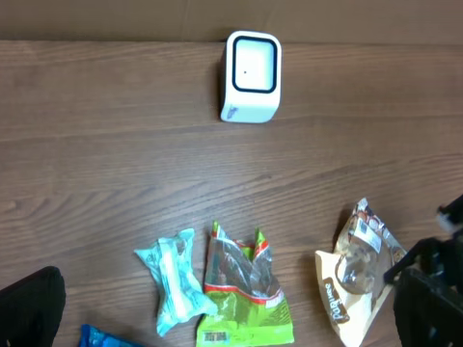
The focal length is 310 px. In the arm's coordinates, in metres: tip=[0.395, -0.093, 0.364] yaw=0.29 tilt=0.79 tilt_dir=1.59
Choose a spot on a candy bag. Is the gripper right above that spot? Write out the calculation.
Candy bag: at (167, 258)
Spot straight below the gripper: (157, 272)
Offset right in the image: about 0.011 m
Offset up in the image: about 0.018 m
Image right, in the arm's axes = (cos(yaw), sin(yaw)) = (cos(0.29), sin(0.29)) = (0.958, 0.286)
Image up, in the arm's axes = (-sin(yaw), cos(yaw)) = (-0.286, 0.958)
Move = offset right * image right + offset up * image up = 0.011 * (0.958, 0.286) + 0.018 * (-0.286, 0.958) = (0.005, 0.020) m
Target = tip + move = (0.395, -0.093) + (0.005, 0.020) = (0.400, -0.073) m
Distance to move = sqrt(0.005^2 + 0.020^2) = 0.021 m
Lined up (within 0.02 m)? 0.021 >= 0.02, so no
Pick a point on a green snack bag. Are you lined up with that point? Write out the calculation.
Green snack bag: at (250, 322)
Spot straight below the gripper: (157, 272)
Offset right in the image: about 0.130 m
Offset up in the image: about -0.065 m
Image right, in the arm's axes = (cos(yaw), sin(yaw)) = (cos(0.29), sin(0.29)) = (0.958, 0.286)
Image up, in the arm's axes = (-sin(yaw), cos(yaw)) = (-0.286, 0.958)
Move = offset right * image right + offset up * image up = 0.130 * (0.958, 0.286) + (-0.065) * (-0.286, 0.958) = (0.143, -0.025) m
Target = tip + move = (0.395, -0.093) + (0.143, -0.025) = (0.538, -0.118) m
Distance to move = sqrt(0.143^2 + (-0.025)^2) = 0.145 m
Lined up (within 0.02 m)? 0.145 >= 0.02, so no
